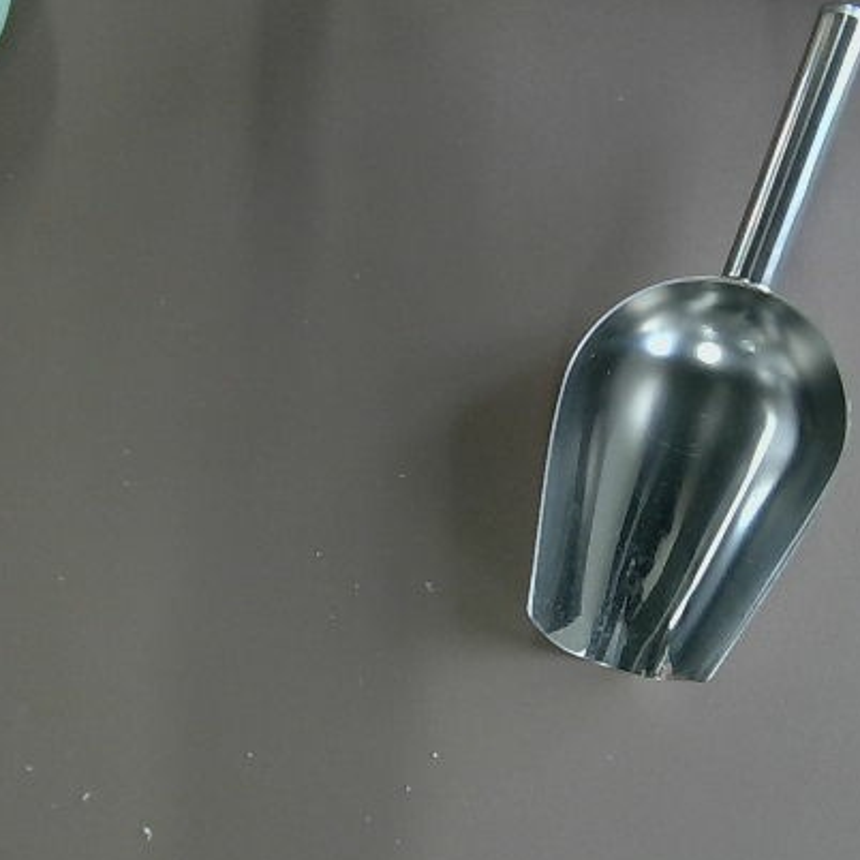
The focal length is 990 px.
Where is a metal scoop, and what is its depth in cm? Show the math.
Position in the image: (692, 475)
Edges: (635, 291), (844, 395)
Size in pixels = √((844 − 635)² + (395 − 291)²) = 233 px
Physical size ≈ 7.7 cm
Distance from the camera = focal length × physical size ÷ size in pixels = 990 × 7.7 ÷ 233 = 32.7 cm
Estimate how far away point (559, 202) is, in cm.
37.2
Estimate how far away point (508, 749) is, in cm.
36.9
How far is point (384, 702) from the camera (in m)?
0.37
